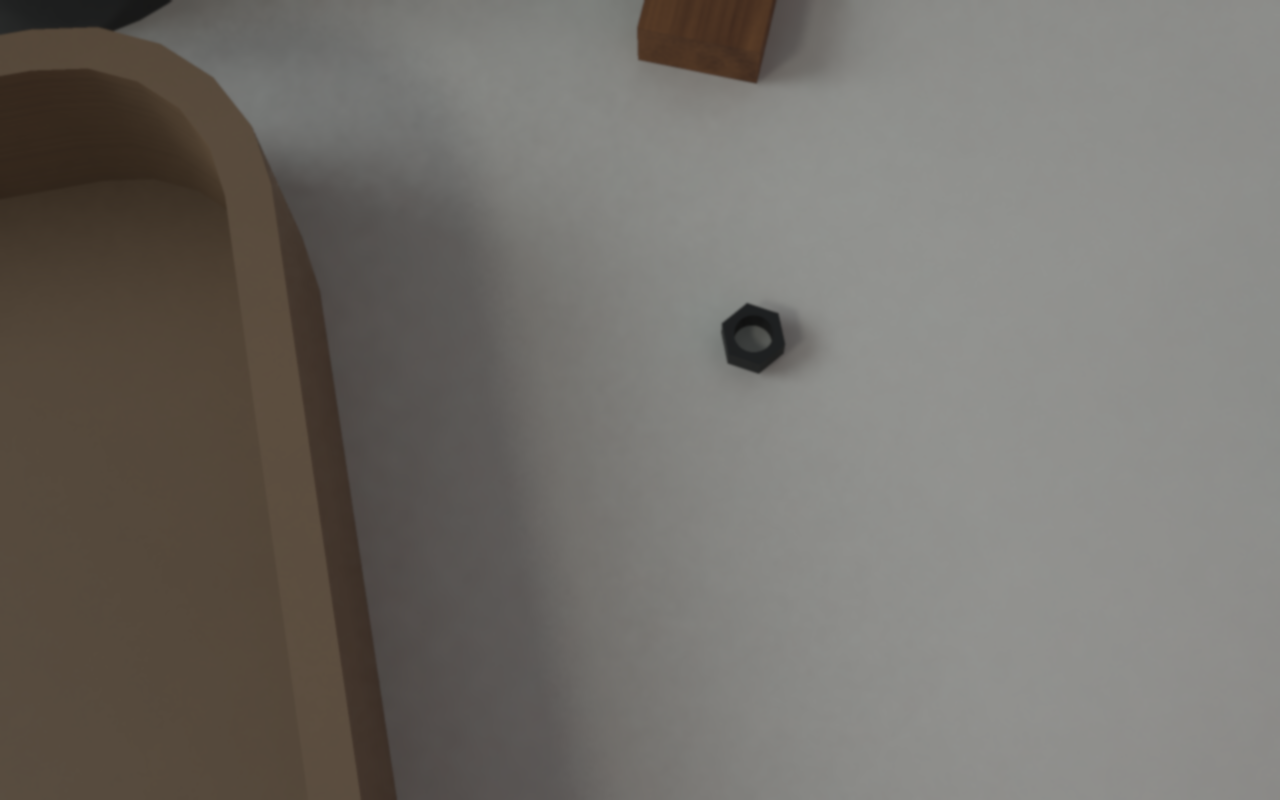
- range to the nut @ (758, 320): 32.9 cm
- depth reading for the spot at (151, 594): 31.6 cm
- the spot at (699, 333) depth (from camera): 33.2 cm
